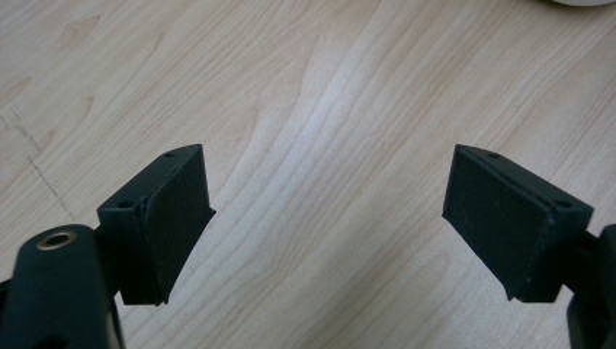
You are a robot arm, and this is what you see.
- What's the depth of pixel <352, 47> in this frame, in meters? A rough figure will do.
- 0.19 metres
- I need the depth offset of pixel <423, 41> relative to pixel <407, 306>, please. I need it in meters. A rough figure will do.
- 0.05 metres
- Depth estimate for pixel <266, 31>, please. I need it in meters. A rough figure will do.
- 0.21 metres
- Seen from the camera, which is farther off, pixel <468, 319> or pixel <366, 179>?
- Pixel <366, 179>
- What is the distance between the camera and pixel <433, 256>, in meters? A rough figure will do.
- 0.15 metres
